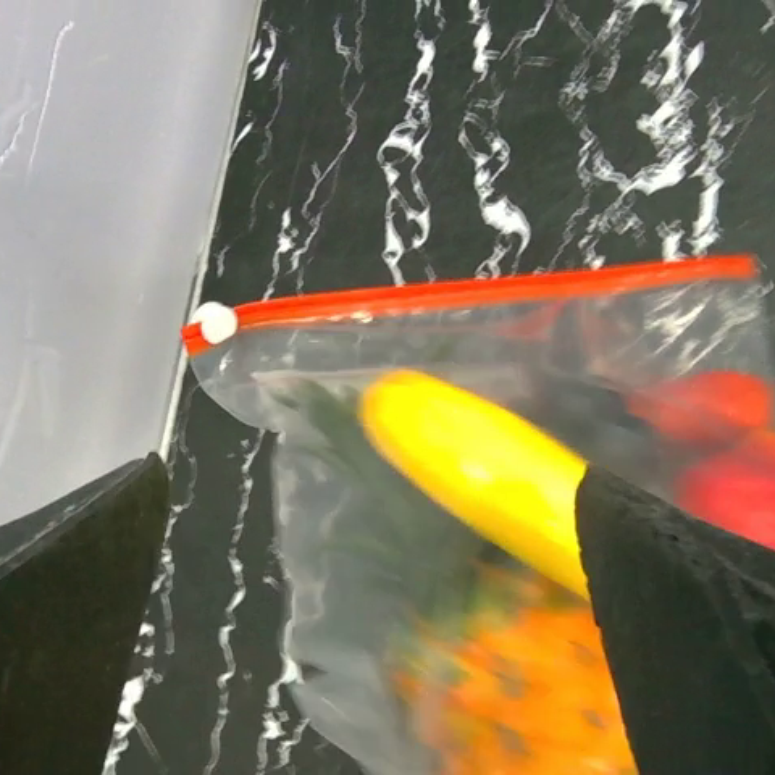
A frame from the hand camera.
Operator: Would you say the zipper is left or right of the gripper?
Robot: Right.
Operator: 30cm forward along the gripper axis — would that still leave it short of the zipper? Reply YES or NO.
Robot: NO.
